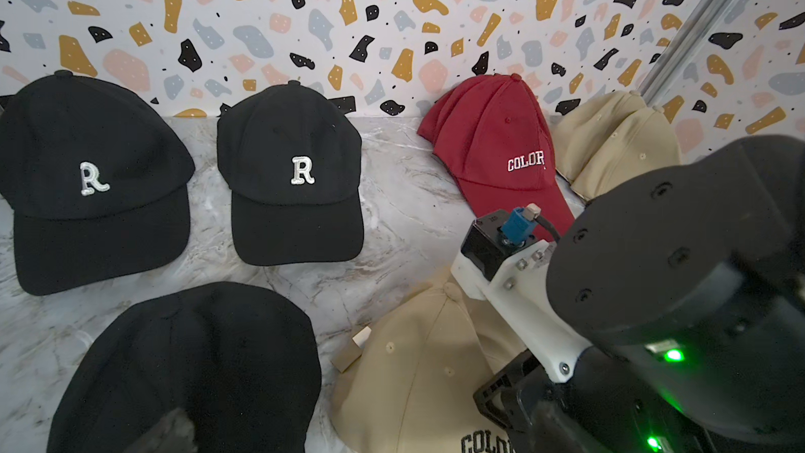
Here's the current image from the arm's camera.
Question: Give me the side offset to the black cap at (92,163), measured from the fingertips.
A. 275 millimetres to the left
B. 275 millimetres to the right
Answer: A

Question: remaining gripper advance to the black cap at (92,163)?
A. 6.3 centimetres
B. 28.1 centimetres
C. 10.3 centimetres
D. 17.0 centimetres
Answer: B

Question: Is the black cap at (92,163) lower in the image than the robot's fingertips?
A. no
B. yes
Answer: A

